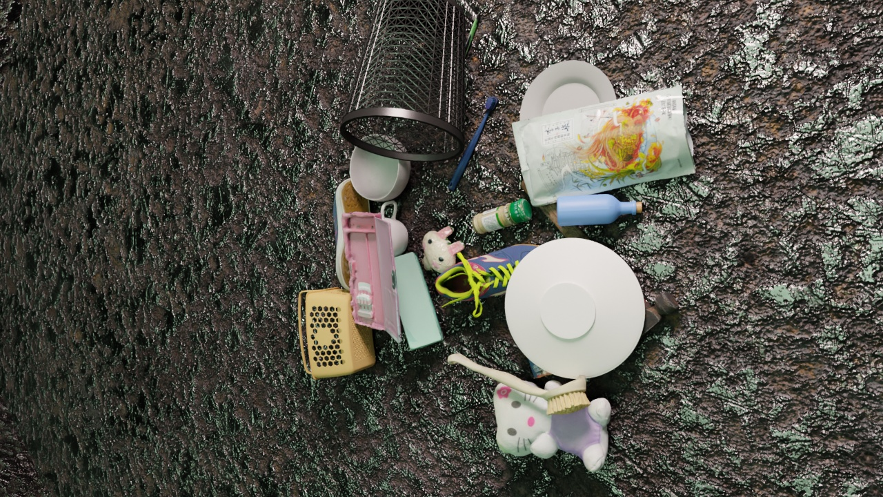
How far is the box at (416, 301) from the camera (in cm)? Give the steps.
Opposite edges: (400, 255), (427, 345)
True size across the view: about 18.9 cm
Size in pixels = sqrt((427 - 400)^2 + (345 - 255)^2) = 94 px
Focal length: about 630 px
Depth = focal length * true size / size in pixels = 630 * 18.9 / 94 = 126.7 cm
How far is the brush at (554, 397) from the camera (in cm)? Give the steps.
Opposite edges: (447, 361), (586, 387)
True size across the view: about 23.7 cm
Size in pixels = sqrt((586 - 447)^2 + (387 - 361)^2) = 141 px
Depth = focal length * true size / size in pixels = 630 * 23.7 / 141 = 105.9 cm
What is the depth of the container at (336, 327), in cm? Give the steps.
Opposite edges: (336, 287), (336, 377)
True size across the view: about 19.1 cm
Size in pixels = 377 - 287 = 90 px
Depth = focal length * true size / size in pixels = 630 * 19.1 / 90 = 133.7 cm
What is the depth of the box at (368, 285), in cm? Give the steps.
Opposite edges: (364, 212), (378, 329)
True size across the view: about 22.5 cm
Size in pixels = sqrt((378 - 364)^2 + (329 - 212)^2) = 118 px
Depth = focal length * true size / size in pixels = 630 * 22.5 / 118 = 120.1 cm
